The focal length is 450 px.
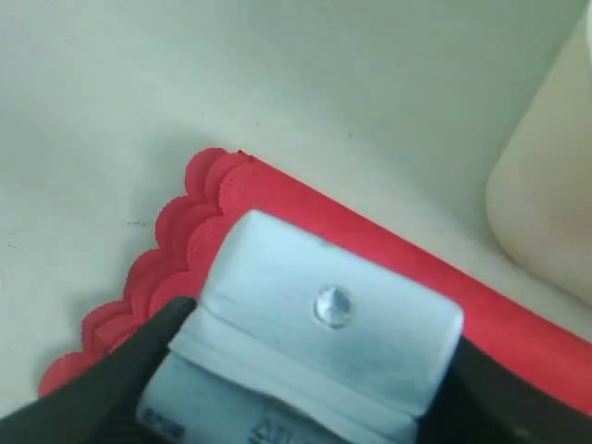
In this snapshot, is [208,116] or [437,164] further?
[208,116]

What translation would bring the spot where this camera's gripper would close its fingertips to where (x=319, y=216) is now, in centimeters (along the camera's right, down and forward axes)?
(1.5, -2.4, 14.6)

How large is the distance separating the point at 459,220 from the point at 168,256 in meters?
0.176

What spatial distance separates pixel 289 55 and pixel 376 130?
0.087 meters

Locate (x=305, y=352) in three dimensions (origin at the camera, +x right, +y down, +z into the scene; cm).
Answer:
(0.2, 2.6, 7.8)

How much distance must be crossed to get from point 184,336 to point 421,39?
30.0 cm

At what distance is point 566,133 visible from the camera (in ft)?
0.534

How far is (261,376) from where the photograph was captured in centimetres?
7.8

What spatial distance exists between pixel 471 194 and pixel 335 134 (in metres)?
0.094

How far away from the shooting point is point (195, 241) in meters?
0.270

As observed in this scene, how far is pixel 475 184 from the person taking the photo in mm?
283

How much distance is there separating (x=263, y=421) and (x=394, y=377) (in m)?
0.024

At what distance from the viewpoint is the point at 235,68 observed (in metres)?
0.331

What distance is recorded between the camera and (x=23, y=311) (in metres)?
0.284

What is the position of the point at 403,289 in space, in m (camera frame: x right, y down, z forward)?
(0.020, 0.016, 0.083)

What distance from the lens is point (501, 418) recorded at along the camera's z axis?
0.218 feet

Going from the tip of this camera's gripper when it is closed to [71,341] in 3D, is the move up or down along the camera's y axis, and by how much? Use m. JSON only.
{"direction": "down", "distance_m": 0.050}

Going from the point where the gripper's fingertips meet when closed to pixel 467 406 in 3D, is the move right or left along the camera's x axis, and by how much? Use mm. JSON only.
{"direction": "right", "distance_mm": 29}

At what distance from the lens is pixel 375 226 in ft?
0.859

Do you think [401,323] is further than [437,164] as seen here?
No

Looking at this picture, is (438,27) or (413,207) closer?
(413,207)

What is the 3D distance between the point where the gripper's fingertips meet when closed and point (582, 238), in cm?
13.2

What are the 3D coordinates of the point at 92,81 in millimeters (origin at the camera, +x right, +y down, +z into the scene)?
(-149, -90, 339)

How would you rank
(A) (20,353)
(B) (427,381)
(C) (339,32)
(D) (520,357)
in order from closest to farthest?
1. (B) (427,381)
2. (D) (520,357)
3. (A) (20,353)
4. (C) (339,32)

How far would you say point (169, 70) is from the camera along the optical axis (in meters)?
0.336

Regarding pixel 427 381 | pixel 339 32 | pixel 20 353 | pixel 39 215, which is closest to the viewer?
pixel 427 381

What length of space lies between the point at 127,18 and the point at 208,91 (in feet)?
0.320
